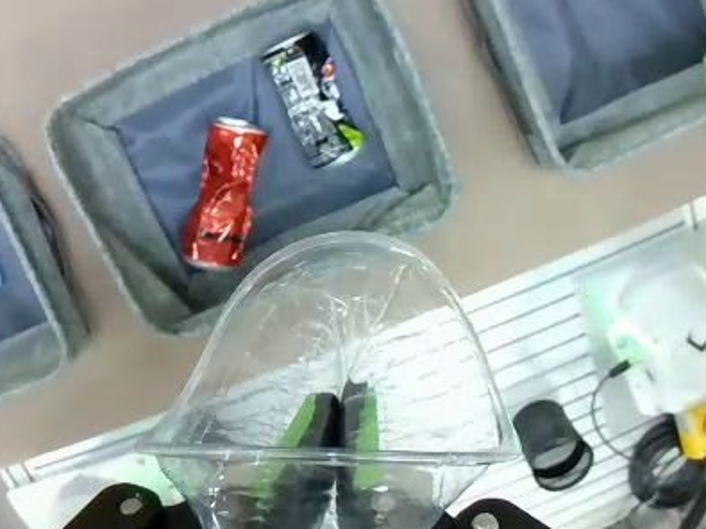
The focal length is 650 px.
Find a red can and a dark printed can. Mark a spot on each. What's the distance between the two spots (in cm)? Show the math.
Red can: pixel (218, 226), depth ≈ 54.2 cm
Dark printed can: pixel (301, 65), depth ≈ 50.1 cm
Gap in the image plane ≈ 14.4 cm
Depth gap = 54.2 - 50.1 = 4.1 cm
Total distance = sqrt(gap in the image plane^2 + depth gap^2) = sqrt(14.4^2 + 4.1^2) = 15.0 cm
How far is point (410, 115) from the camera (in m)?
0.538
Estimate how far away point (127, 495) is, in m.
0.107
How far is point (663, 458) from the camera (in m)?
0.818
